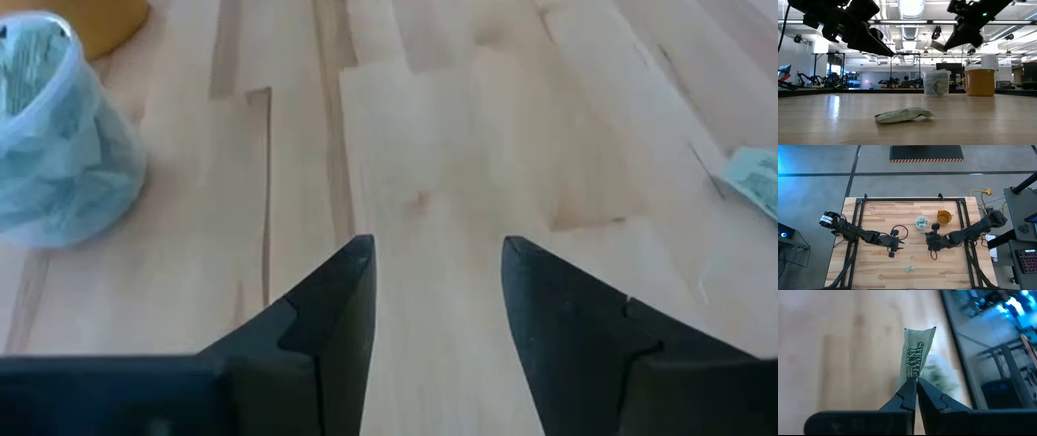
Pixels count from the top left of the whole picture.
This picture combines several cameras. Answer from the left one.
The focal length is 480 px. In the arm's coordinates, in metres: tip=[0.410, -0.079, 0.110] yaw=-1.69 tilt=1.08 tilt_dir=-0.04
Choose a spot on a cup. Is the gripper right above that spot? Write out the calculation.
Cup: at (18, 124)
Where the gripper would land: (462, 393)
Offset right in the image ≈ -0.166 m
Offset up in the image ≈ 0.084 m
Image right, in the arm's axes = (cos(yaw), sin(yaw)) = (cos(-1.69), sin(-1.69)) = (-0.119, -0.993)
Image up, in the arm's axes = (-sin(yaw), cos(yaw)) = (0.993, -0.119)
Move = offset right × image right + offset up × image up = -0.166 × (-0.119, -0.993) + 0.084 × (0.993, -0.119) = (0.103, 0.155) m
Target = tip + move = (0.410, -0.079) + (0.103, 0.155) = (0.513, 0.076) m
Distance to move = √(0.103² + 0.155²) = 0.186 m
Lined up (within 0.02 m)? 0.186 ≥ 0.02, so no
